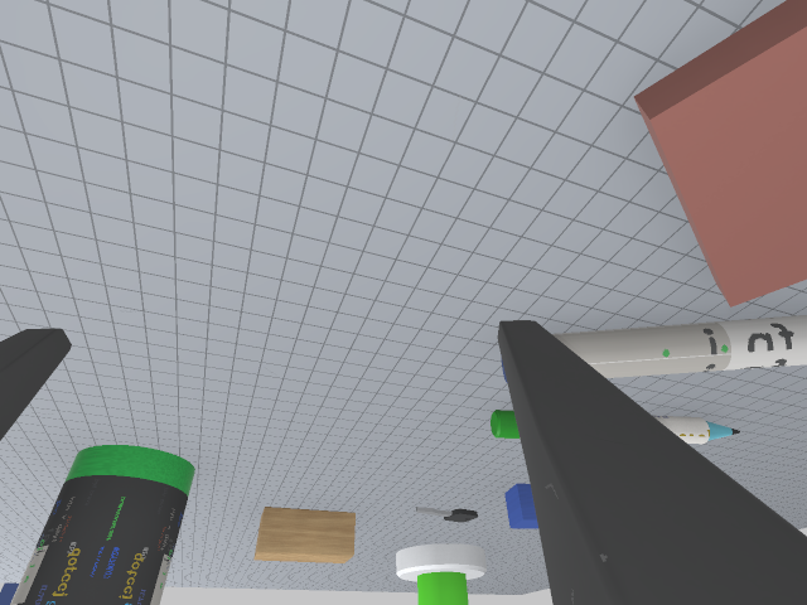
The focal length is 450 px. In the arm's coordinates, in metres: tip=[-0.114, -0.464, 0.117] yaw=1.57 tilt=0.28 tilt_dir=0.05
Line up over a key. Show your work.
Key: pixel (450, 514)
Going straight down, the gripper lands at: (302, 222)
Offset right in the picture ≈ 0.054 m
Offset up in the picture ≈ -0.281 m
Picture right, in the arm's axes = (cos(yaw), sin(yaw)) = (cos(1.57), sin(1.57)) = (0.001, 1.000)
Picture up, in the arm's axes = (-sin(yaw), cos(yaw)) = (-1.000, 0.001)
Move = offset right * picture right + offset up * picture up = 0.054 * (0.001, 1.000) + (-0.281) * (-1.000, 0.001) = (0.281, 0.054) m
Target = tip + move = (-0.114, -0.464) + (0.281, 0.054) = (0.167, -0.410) m
Length of the move = sqrt(0.281^2 + 0.054^2) = 0.286 m
Lined up before moving (within 0.02 m)? 0.286 >= 0.02, so no
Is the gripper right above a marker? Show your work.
Marker: pixel (692, 347)
Going straight down, the gripper lands at: (302, 222)
Offset right in the picture ≈ 0.117 m
Offset up in the picture ≈ -0.047 m
Picture right, in the arm's axes = (cos(yaw), sin(yaw)) = (cos(1.57), sin(1.57)) = (0.001, 1.000)
Picture up, in the arm's axes = (-sin(yaw), cos(yaw)) = (-1.000, 0.001)
Move = offset right * picture right + offset up * picture up = 0.117 * (0.001, 1.000) + (-0.047) * (-1.000, 0.001) = (0.047, 0.117) m
Target = tip + move = (-0.114, -0.464) + (0.047, 0.117) = (-0.067, -0.347) m
Length of the move = sqrt(0.047^2 + 0.117^2) = 0.126 m
Lined up (within 0.02 m)? 0.126 >= 0.02, so no
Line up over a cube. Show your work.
Cube: pixel (521, 507)
Going straight down, the gripper lands at: (302, 222)
Offset right in the picture ≈ 0.093 m
Offset up in the picture ≈ -0.221 m
Picture right, in the arm's axes = (cos(yaw), sin(yaw)) = (cos(1.57), sin(1.57)) = (0.001, 1.000)
Picture up, in the arm's axes = (-sin(yaw), cos(yaw)) = (-1.000, 0.001)
Move = offset right * picture right + offset up * picture up = 0.093 * (0.001, 1.000) + (-0.221) * (-1.000, 0.001) = (0.221, 0.093) m
Target = tip + move = (-0.114, -0.464) + (0.221, 0.093) = (0.107, -0.371) m
Length of the move = sqrt(0.221^2 + 0.093^2) = 0.240 m
Lined up before moving (within 0.02 m)? 0.240 >= 0.02, so no
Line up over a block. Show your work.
Block: pixel (305, 536)
Going straight down, the gripper lands at: (302, 222)
Offset right in the picture ≈ -0.049 m
Offset up in the picture ≈ -0.266 m
Picture right, in the arm's axes = (cos(yaw), sin(yaw)) = (cos(1.57), sin(1.57)) = (0.001, 1.000)
Picture up, in the arm's axes = (-sin(yaw), cos(yaw)) = (-1.000, 0.001)
Move = offset right * picture right + offset up * picture up = -0.049 * (0.001, 1.000) + (-0.266) * (-1.000, 0.001) = (0.266, -0.049) m
Target = tip + move = (-0.114, -0.464) + (0.266, -0.049) = (0.152, -0.513) m
Length of the move = sqrt(0.266^2 + (-0.049)^2) = 0.270 m
Lined up before moving (within 0.02 m)? 0.270 >= 0.02, so no
